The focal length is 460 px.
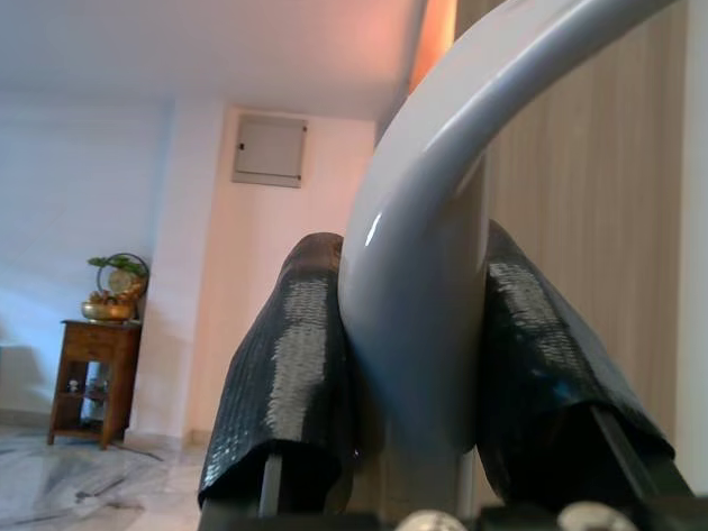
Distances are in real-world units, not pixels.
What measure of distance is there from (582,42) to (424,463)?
0.072m

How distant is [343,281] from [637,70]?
0.966 meters

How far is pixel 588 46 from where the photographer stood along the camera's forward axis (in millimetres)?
76

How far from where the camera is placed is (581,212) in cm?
80.5

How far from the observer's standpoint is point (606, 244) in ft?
2.639

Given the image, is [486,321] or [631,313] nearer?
[486,321]

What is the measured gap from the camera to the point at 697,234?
786 mm

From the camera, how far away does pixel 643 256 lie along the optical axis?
2.638 feet

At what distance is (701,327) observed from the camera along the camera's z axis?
0.763m

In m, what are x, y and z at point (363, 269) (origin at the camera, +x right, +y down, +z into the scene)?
(0.001, 0.001, 0.061)

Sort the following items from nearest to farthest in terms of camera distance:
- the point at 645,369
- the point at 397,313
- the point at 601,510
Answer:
the point at 397,313 < the point at 601,510 < the point at 645,369

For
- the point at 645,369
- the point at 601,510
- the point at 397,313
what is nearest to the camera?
the point at 397,313

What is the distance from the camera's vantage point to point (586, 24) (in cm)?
6.9

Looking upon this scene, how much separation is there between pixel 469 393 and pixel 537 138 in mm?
841

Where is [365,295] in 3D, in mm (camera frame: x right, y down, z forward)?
(2, 4, 62)

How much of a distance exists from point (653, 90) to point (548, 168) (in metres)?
0.234

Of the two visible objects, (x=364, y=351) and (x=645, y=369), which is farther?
(x=645, y=369)

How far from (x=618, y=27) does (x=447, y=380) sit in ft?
0.208

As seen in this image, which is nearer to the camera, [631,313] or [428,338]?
[428,338]

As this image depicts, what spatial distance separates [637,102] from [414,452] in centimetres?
94.2

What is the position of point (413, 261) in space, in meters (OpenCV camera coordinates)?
(0.007, -0.001, 0.057)

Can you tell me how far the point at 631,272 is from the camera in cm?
80.3

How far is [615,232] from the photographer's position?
2.639 feet
